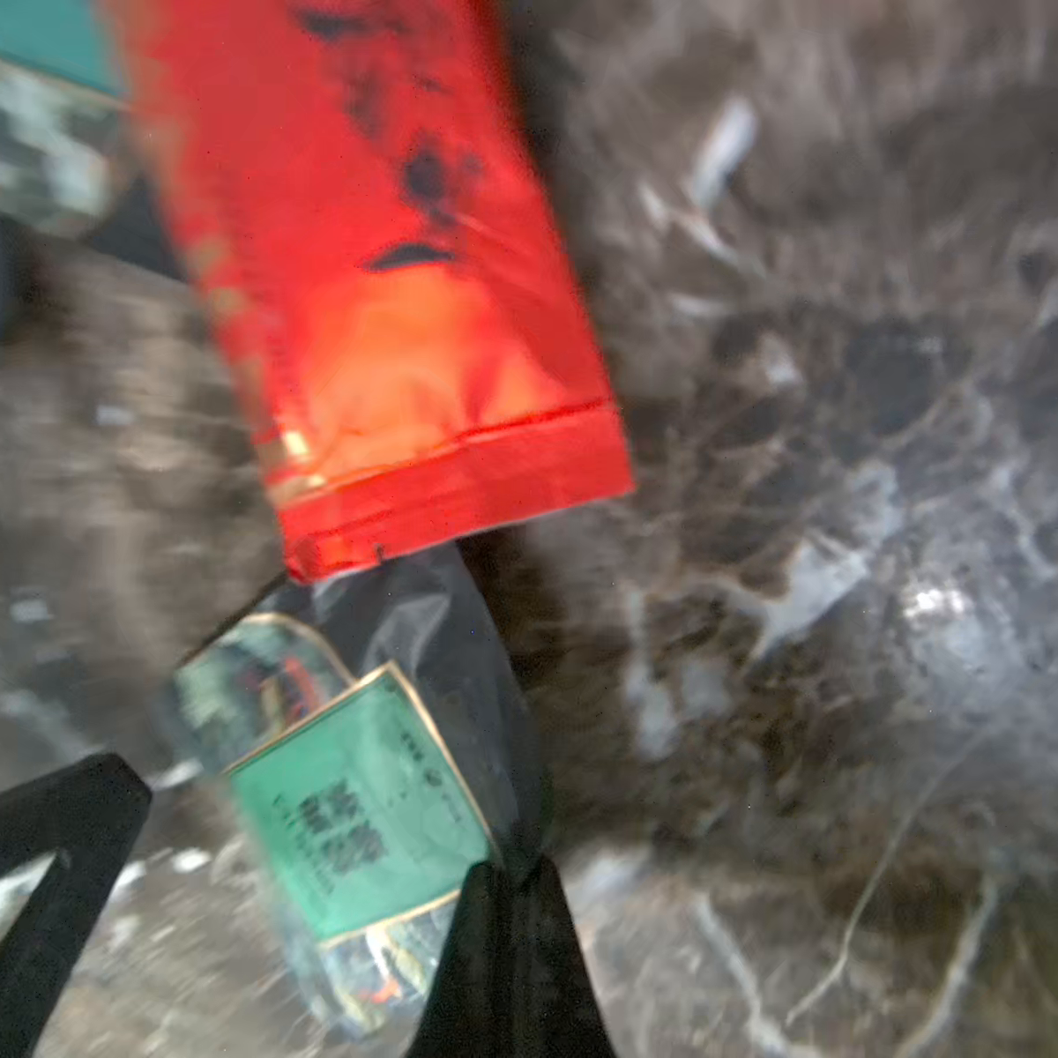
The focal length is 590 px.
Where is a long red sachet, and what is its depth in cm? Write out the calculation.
Pixel: (355, 204)
Opposite edges: (205, 297), (542, 190)
Size in the image = sqrt((542 - 205)**2 + (297 - 190)**2) = 354 px
Real size ~ 4.8 cm
Distance = focal length * real size / size in the image = 590 * 4.8 / 354 = 8.0 cm
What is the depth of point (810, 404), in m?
0.079
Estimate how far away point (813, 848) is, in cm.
9.4
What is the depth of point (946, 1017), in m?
0.094
